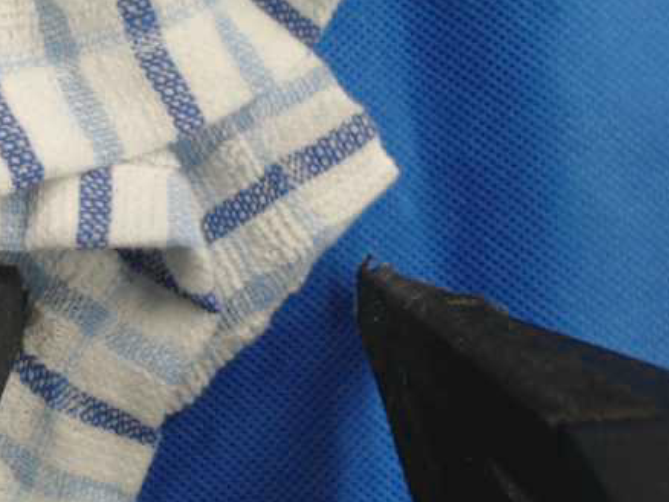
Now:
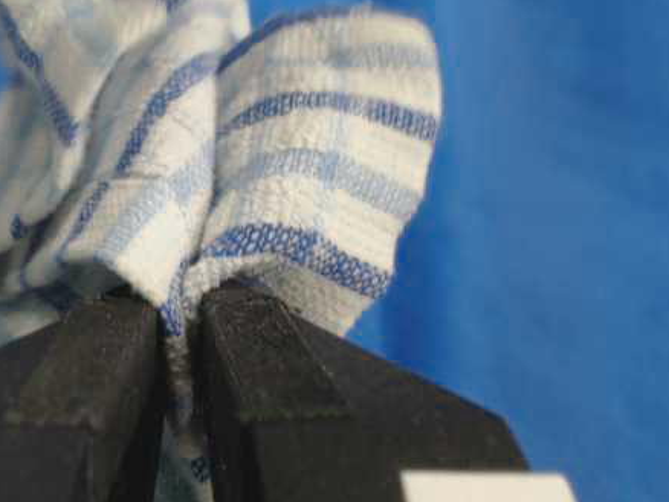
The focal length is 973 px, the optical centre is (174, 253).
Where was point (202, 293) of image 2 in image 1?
moved
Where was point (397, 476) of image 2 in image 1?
on the gripper
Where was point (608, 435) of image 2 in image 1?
out of view
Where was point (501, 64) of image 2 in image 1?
out of view
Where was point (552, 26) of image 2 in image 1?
out of view
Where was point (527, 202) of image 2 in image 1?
out of view
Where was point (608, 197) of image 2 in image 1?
out of view
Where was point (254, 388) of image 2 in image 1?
on the gripper
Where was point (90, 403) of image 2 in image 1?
on the gripper
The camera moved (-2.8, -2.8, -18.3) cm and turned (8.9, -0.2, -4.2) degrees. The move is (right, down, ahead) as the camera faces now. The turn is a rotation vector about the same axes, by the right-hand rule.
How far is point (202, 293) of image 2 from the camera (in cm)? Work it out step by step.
Match in image 1: it moved, so can't triangulate
Depth by eye ≈ 14.2 cm
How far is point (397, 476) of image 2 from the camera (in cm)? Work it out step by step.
Match in image 1: it moves with the camera, so can't triangulate
Depth by eye ≈ 8.3 cm
